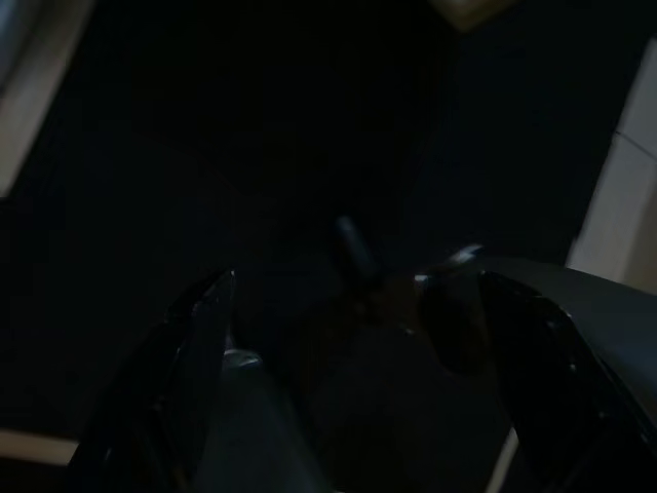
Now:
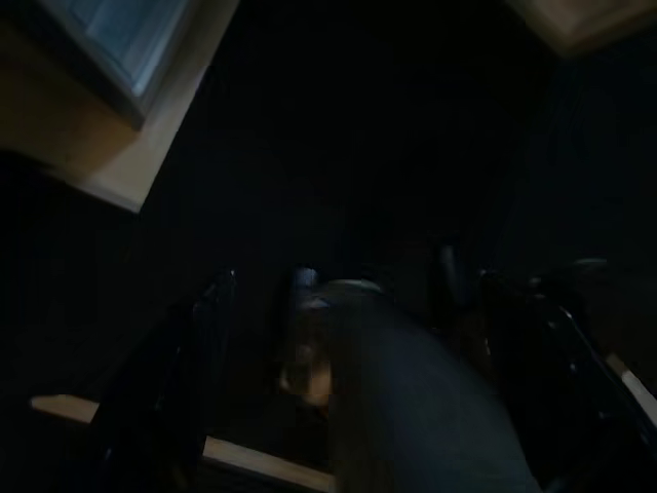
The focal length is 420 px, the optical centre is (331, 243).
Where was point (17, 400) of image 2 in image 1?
out of view
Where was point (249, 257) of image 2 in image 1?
[137, 226]
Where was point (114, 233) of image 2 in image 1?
out of view
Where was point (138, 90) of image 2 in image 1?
out of view
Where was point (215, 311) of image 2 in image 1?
on the gripper
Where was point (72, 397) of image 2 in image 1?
out of view
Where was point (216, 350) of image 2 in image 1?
on the gripper
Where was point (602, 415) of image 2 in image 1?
on the gripper
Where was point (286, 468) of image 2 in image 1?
hidden
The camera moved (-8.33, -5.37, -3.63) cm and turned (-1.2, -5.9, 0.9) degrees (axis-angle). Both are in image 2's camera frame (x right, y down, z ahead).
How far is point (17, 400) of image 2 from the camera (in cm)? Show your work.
Same point in image 1: out of view, so can't triangulate
Depth ≈ 55.6 cm
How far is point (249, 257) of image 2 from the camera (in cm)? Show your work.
Same point in image 1: (137, 226)
Lens distortion: small
Without the rotation = (137, 226) rotated by (1.2, 5.9, -0.9) degrees = (187, 221)
Disparity in x = 187 − 249 = -62 px
Pixels from centre = 187 − 331 = -144 px
Depth = (focal length × move right − pixels from centre × move ahead) ÷ disparity = (420 × (-8.33) − (-144) × (-3.63)) ÷ (-62) = (-3498.6 − 522.72) ÷ (-62) = -4021.32 ÷ (-62) = 64.9 cm
